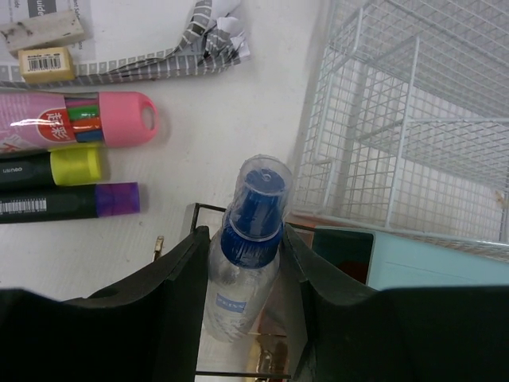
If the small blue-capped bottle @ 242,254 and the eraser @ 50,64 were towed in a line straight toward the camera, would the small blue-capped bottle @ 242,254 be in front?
yes
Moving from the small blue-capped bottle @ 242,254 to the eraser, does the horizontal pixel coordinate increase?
no
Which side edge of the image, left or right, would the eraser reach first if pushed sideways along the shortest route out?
left
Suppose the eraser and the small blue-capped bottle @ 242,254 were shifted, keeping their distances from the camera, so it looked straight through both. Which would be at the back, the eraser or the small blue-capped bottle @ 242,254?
the eraser
